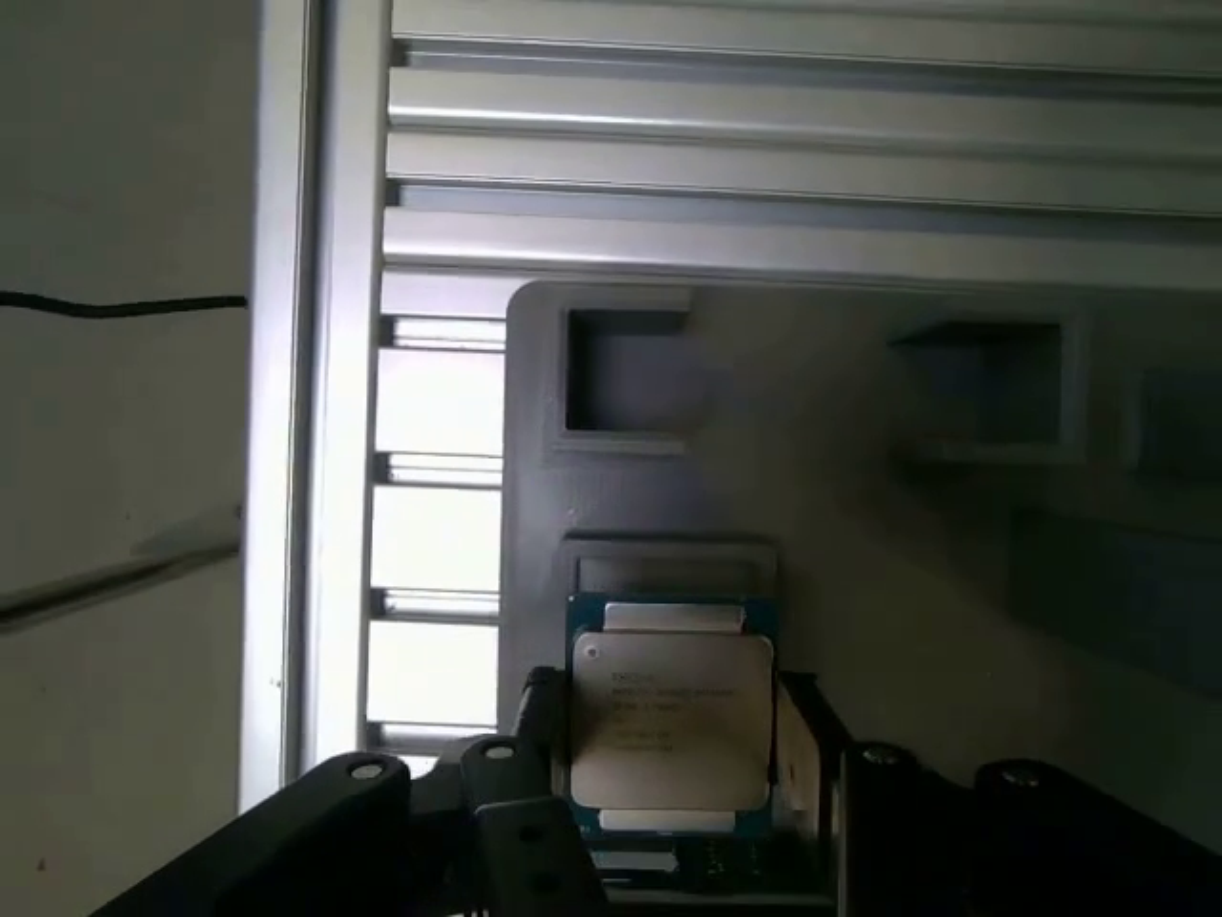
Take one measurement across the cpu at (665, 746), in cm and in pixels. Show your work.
Real size ~ 4.8 cm
Endpoints: (664, 831), (668, 602)
Size in pixels = sqrt((668 - 664)**2 + (831 - 602)**2) = 229 px
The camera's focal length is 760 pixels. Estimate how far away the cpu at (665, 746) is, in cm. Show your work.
Distance from the camera = focal length * real size / size in pixels = 760 * 4.8 / 229 = 15.9 cm
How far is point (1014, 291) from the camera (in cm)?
21.7
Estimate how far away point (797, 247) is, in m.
0.216
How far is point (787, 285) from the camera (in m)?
0.213
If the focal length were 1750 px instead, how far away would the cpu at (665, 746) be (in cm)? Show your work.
Distance from the camera = focal length * real size / size in pixels = 1750 * 4.8 / 229 = 36.7 cm
